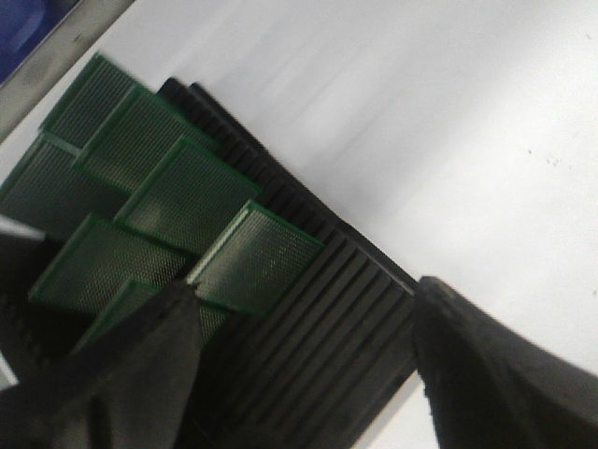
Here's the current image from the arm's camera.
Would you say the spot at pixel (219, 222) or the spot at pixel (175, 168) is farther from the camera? The spot at pixel (219, 222)
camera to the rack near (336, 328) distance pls 27.6 cm
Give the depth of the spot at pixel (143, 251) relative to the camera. 29.4 cm
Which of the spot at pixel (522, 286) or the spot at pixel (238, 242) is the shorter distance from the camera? The spot at pixel (238, 242)
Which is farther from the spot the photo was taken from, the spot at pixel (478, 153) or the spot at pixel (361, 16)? The spot at pixel (361, 16)
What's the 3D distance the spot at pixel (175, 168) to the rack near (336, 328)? 13.4 cm
